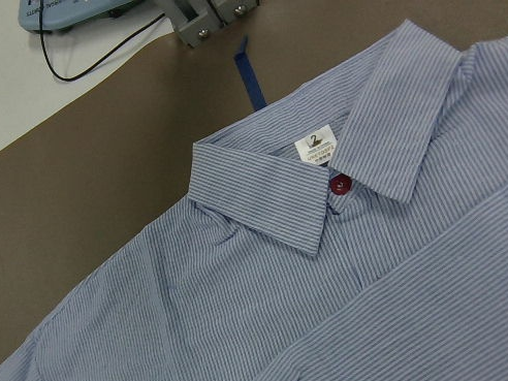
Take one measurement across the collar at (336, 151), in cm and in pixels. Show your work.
Actual span ≈ 15.7 cm
Edges: (227, 215), (448, 87)
Span in the image = √((448 - 227)² + (215 - 87)²) = 255 px
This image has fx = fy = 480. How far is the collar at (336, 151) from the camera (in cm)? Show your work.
Depth = focal length × actual span / span in the image = 480 × 15.7 / 255 = 29.6 cm
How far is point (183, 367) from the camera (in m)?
0.323
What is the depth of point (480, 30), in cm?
29.4
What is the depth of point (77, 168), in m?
0.416
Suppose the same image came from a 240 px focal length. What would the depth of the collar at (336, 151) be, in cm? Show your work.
Depth = focal length × actual span / span in the image = 240 × 15.7 / 255 = 14.8 cm
